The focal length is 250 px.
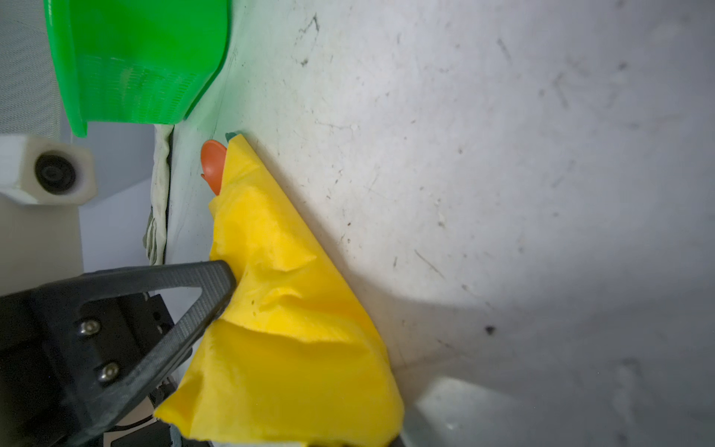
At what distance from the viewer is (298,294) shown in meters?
0.10

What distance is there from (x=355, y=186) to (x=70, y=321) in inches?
5.35

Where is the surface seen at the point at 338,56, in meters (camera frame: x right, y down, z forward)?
(-0.007, -0.067, 0.112)

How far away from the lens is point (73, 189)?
0.14 m

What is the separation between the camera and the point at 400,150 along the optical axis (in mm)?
88

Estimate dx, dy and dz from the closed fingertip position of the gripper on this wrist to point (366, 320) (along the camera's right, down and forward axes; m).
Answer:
(0.006, -0.013, 0.002)

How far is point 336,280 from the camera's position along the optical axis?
10.2 centimetres

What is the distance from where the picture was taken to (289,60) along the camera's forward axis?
5.54 inches

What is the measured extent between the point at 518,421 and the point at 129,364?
160 mm

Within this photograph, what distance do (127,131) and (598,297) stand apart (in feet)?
2.39

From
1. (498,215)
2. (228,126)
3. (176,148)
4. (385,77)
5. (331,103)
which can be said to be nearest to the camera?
(498,215)

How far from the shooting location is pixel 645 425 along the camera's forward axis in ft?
0.16

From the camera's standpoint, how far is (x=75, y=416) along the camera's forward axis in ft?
0.35

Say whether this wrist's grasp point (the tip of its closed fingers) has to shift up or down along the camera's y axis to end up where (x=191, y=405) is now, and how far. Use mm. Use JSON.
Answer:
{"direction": "down", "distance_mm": 21}

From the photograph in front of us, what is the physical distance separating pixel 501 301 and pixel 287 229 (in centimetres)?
8.5

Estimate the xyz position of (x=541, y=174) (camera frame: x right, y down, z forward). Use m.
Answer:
(0.045, -0.009, 0.060)

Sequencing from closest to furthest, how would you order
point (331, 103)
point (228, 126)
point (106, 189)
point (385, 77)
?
point (385, 77)
point (331, 103)
point (228, 126)
point (106, 189)

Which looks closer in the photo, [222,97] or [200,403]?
[200,403]

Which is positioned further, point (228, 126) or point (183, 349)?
point (228, 126)

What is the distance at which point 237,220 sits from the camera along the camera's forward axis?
130mm

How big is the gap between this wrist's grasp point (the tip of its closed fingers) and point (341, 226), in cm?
4.9

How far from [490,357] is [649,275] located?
0.04 meters

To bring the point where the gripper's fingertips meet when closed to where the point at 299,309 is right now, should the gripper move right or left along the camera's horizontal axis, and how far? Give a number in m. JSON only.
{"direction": "left", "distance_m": 0.020}

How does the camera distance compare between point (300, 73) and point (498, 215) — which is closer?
point (498, 215)

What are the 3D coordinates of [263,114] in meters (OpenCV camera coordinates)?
(-0.059, -0.062, 0.164)

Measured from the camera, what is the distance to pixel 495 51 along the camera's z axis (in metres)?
0.07

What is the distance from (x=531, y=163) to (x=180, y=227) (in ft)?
1.29
